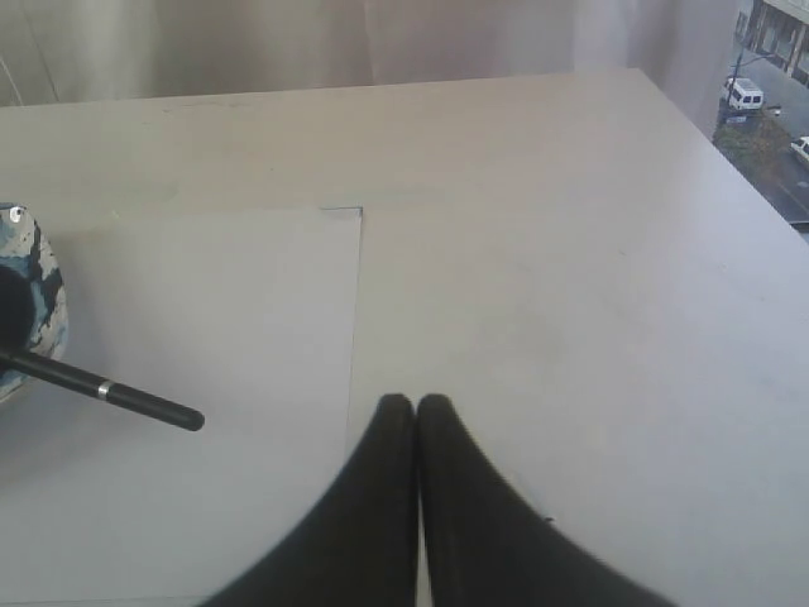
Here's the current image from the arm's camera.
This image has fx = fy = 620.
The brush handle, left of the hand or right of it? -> Left
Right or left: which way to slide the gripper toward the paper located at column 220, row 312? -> Left
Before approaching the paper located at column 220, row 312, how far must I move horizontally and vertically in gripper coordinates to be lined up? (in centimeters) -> Left by 11.5 centimeters; down by 8.6 centimeters
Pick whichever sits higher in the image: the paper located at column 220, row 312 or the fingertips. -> The paper located at column 220, row 312
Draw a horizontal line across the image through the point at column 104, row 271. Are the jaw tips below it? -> Yes
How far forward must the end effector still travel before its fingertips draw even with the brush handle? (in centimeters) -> 15.6 centimeters
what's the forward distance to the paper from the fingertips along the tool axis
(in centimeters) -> 26.4 centimeters
